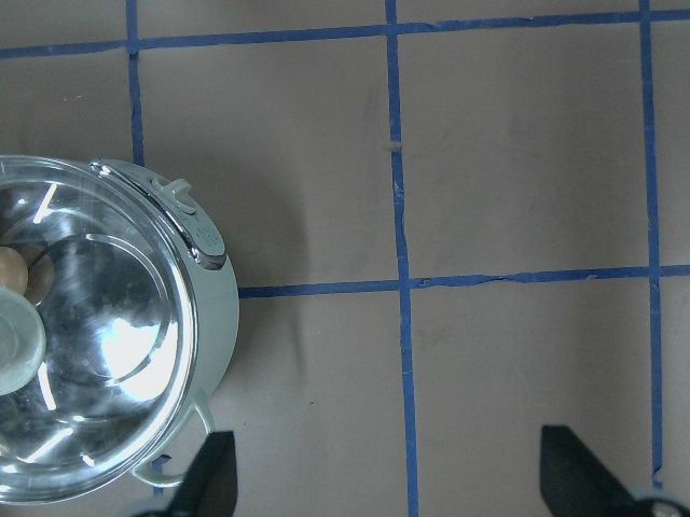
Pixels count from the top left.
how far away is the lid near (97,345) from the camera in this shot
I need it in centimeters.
It's 43.2 cm away.
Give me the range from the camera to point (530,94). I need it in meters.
About 0.460 m.
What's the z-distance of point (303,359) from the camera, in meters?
Its depth is about 0.472 m.
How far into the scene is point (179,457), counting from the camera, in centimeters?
Maybe 47.8 cm.
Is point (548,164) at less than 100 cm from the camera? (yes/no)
Yes.
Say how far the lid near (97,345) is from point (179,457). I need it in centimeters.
~13.7 cm
